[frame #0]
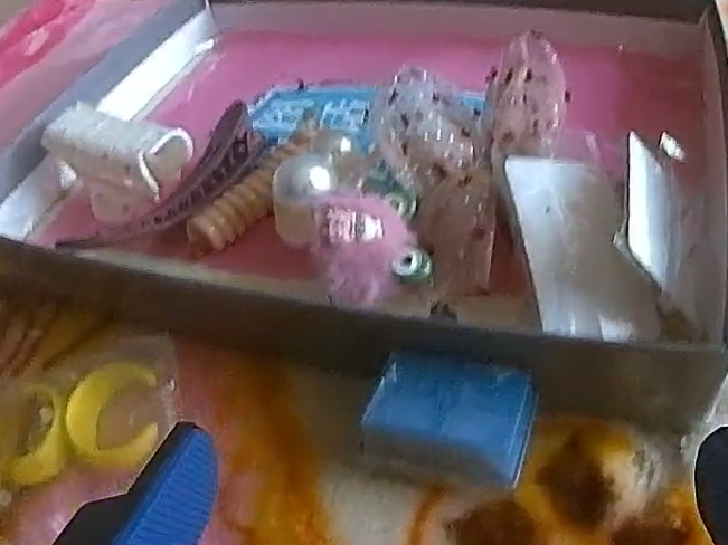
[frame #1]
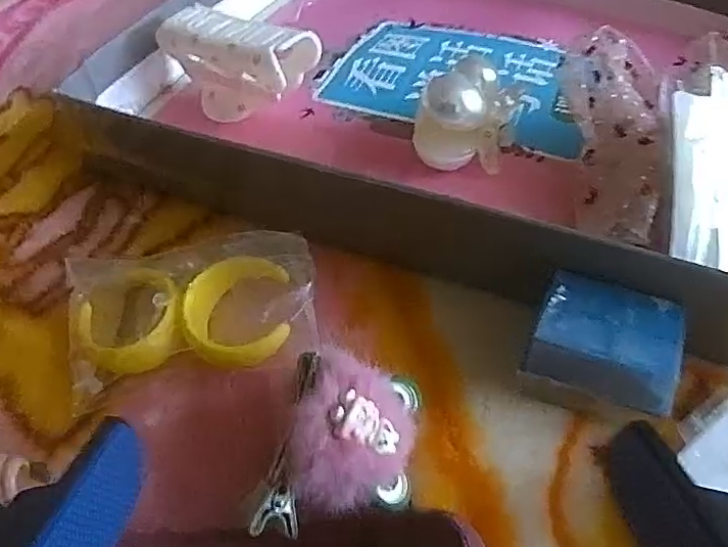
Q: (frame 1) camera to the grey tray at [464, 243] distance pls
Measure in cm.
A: 18.2 cm.
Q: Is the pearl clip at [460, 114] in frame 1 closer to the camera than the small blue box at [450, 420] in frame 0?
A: No.
